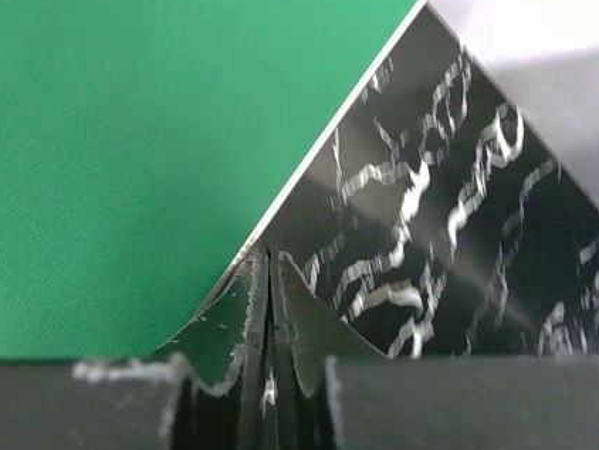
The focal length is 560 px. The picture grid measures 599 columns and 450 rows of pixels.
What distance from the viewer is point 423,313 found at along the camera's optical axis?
0.955ft

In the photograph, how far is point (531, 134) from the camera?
0.331 m

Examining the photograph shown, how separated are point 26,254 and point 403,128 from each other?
205 mm

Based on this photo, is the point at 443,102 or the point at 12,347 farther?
the point at 443,102

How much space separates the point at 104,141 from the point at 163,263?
30 mm

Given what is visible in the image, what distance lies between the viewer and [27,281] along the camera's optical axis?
4.53 inches

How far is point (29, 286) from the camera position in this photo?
0.115m

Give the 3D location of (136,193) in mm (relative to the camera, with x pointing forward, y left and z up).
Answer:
(116, 34, 7)

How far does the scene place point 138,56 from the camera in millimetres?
105

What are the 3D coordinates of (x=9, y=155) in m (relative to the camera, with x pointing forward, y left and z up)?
(0.101, 0.055, 0.013)

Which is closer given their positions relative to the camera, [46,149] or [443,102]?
[46,149]

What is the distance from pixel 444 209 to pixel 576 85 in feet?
0.296

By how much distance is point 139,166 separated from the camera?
0.373ft

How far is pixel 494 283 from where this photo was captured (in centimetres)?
31.9

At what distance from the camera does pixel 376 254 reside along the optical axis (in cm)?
27.3

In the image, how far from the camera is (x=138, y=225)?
119 mm

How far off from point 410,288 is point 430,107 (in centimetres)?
9.3

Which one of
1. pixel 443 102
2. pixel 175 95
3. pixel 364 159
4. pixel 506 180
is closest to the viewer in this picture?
pixel 175 95

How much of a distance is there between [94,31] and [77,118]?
17mm

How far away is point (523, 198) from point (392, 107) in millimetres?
109

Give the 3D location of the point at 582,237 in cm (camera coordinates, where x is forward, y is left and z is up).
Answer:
(36.1, -18.0, -0.8)

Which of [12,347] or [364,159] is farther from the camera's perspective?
[364,159]

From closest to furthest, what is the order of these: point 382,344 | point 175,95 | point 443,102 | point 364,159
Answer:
1. point 382,344
2. point 175,95
3. point 364,159
4. point 443,102
